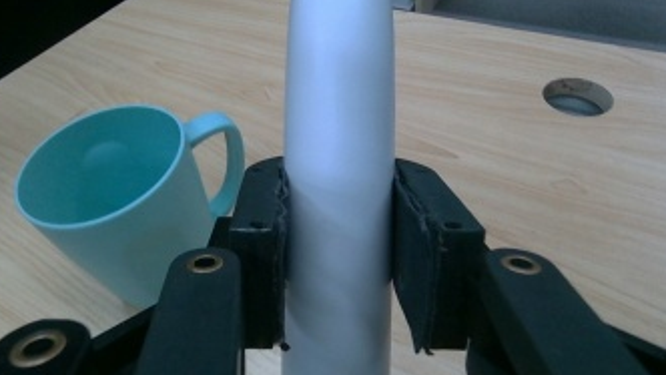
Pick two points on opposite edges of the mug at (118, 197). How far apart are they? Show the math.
Physical span: about 8.5 cm
Endpoints: (69, 255), (183, 123)
Span in pixels = sqrt((183 - 69)^2 + (255 - 123)^2) = 174 px
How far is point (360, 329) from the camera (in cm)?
9.1
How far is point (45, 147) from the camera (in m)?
0.234
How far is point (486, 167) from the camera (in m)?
0.313
